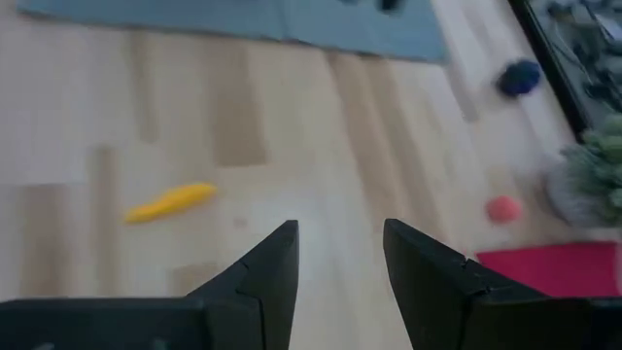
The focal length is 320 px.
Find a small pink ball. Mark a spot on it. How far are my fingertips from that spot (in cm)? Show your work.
Where the fingertips would meet: pixel (342, 230), depth: about 10.9 cm
Small pink ball: pixel (503, 208), depth: about 34.3 cm
Forward = object depth - fingertip depth = 34.3 - 10.9 = 23.4 cm
Right of the fingertips: about 20.0 cm
Down from the fingertips: about 1.6 cm
Total distance = sqrt(forward^2 + right^2 + down^2) = sqrt(23.4^2 + 20.0^2 + 1.6^2) = 30.8 cm
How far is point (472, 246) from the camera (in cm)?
33.3
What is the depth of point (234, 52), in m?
0.30
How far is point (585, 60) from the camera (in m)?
2.58
